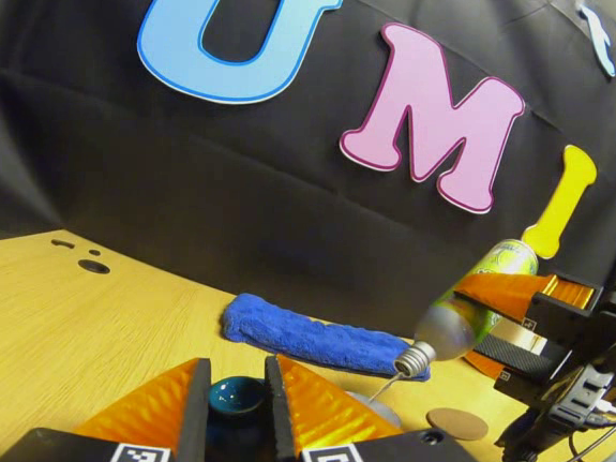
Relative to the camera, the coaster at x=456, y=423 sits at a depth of 34.1 centimeters.
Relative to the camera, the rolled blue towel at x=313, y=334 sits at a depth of 49.1 centimeters.
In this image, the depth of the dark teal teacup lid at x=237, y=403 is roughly 11.8 centimeters.
